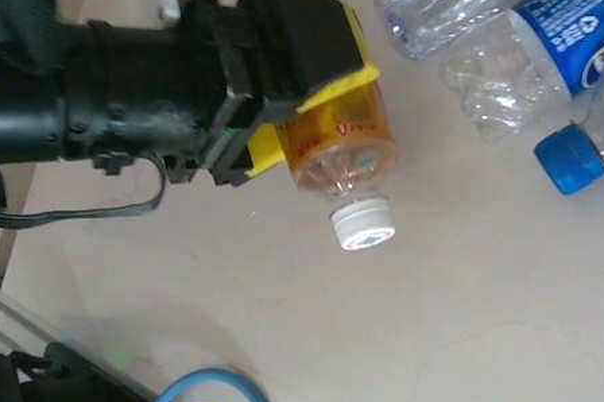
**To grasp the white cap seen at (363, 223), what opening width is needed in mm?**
28 millimetres

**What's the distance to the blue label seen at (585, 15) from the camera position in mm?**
237 millimetres

